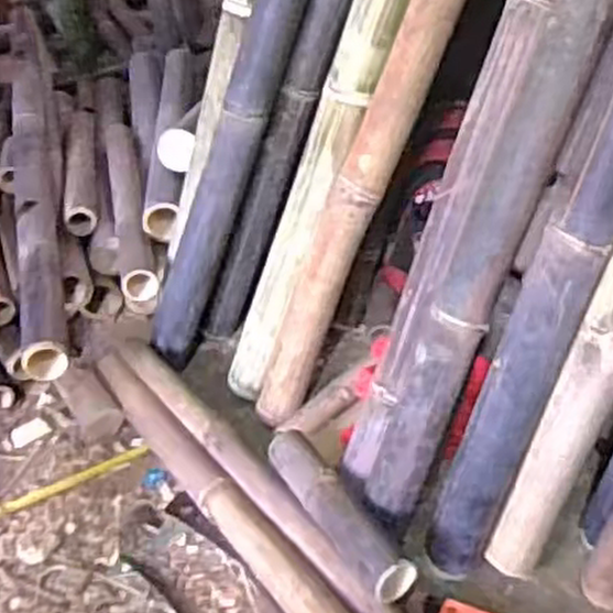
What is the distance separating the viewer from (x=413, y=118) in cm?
107.2

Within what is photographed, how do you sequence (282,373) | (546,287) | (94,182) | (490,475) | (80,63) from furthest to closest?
(80,63) → (94,182) → (282,373) → (490,475) → (546,287)

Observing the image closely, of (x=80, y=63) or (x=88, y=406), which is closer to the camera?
(x=88, y=406)

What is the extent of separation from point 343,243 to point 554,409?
1.155 ft

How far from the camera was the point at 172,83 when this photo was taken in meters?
1.934

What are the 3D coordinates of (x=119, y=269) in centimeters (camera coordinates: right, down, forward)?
(-30.3, -6.2, 139.3)

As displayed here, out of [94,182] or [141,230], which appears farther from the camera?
[94,182]

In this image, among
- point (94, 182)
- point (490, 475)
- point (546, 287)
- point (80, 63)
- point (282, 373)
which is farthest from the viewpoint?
point (80, 63)

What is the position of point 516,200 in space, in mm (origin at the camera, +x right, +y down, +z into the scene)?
(217, -109, 867)

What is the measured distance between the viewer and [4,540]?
1.132 metres

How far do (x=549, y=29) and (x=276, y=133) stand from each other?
1.679 feet

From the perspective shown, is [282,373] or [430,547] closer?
[430,547]

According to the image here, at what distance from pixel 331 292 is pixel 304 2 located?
0.392 metres

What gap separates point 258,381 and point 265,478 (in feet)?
0.589

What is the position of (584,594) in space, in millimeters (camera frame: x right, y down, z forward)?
(318, 328, 979)

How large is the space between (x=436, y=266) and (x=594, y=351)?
0.634 ft

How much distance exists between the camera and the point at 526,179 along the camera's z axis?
86.1 centimetres

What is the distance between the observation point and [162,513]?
1.159 meters

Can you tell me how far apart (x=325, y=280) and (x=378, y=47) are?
308 millimetres

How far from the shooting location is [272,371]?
1.217 metres

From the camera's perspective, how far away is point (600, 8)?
2.584 ft

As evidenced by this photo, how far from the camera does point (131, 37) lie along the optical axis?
247.2 centimetres

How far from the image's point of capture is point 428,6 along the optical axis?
1000mm
